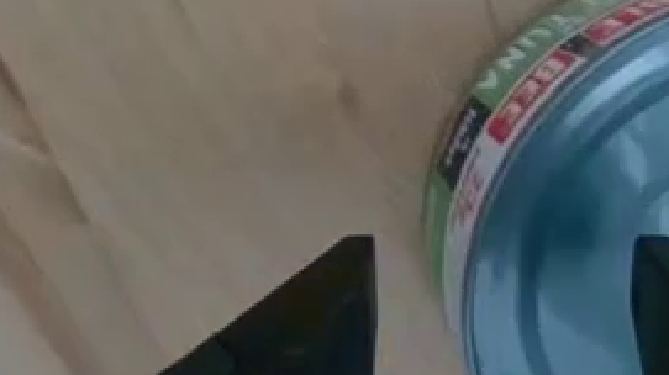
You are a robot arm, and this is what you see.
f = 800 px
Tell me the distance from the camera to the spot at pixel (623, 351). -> 121 millimeters
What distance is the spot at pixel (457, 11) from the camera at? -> 127 millimeters
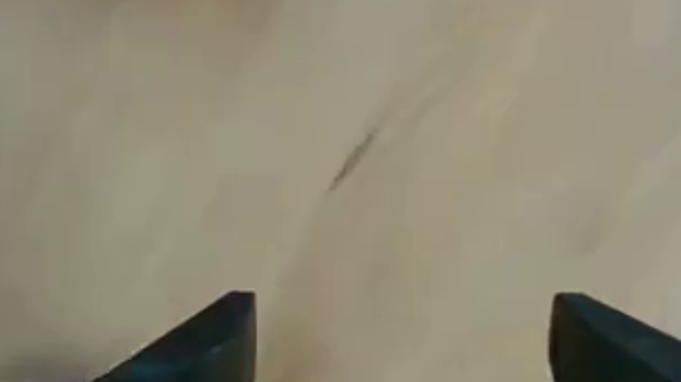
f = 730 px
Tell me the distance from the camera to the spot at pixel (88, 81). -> 240 millimeters
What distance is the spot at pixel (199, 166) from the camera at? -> 245 millimeters
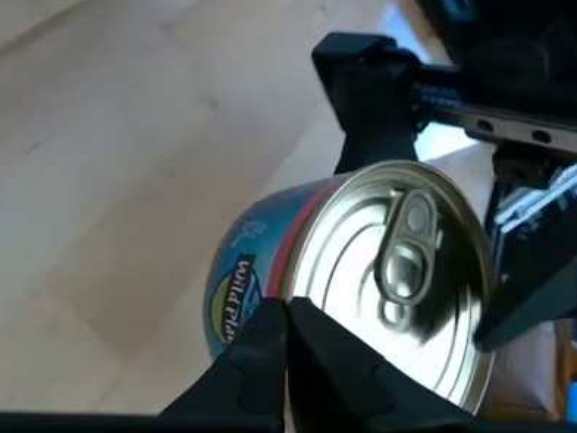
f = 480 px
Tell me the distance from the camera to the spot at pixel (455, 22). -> 475 millimeters
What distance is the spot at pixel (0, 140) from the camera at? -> 157 millimeters
